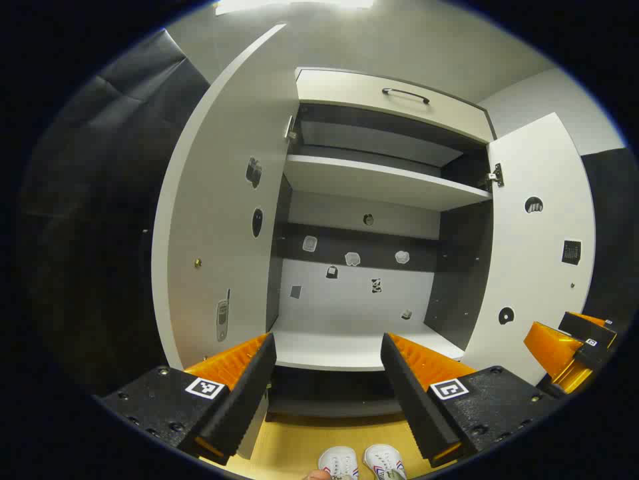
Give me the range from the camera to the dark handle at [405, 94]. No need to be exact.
~398 millimeters.

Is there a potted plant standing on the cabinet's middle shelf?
No, there isn't.

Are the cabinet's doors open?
Yes, both are open.

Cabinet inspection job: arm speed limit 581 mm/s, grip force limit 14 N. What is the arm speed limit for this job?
581 mm/s

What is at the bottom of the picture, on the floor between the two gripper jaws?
It is a pair of white shoes.

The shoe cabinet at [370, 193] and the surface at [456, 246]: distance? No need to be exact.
~309 millimeters.

